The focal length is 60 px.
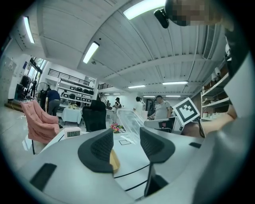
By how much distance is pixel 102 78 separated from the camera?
3735 millimetres

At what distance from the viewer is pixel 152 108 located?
16.368 ft

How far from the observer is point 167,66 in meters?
1.967

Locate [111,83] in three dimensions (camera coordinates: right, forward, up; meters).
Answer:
(-1.179, 4.339, 1.293)

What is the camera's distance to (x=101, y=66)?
2619 millimetres

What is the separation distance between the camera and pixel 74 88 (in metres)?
2.285

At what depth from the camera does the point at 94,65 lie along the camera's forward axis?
251.3cm

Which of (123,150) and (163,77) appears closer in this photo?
(123,150)

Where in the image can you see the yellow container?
[115,160]

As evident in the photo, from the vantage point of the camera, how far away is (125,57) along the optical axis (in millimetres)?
1964

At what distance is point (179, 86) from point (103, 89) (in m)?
6.098

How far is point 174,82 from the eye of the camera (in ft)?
7.519

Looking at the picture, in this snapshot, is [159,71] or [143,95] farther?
[143,95]

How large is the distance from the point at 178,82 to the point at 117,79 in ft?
11.373

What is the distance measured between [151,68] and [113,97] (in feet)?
13.769

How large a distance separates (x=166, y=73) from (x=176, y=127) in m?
3.190

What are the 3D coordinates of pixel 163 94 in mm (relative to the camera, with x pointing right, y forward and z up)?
(3146, 4706, 520)

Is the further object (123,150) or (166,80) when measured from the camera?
(166,80)
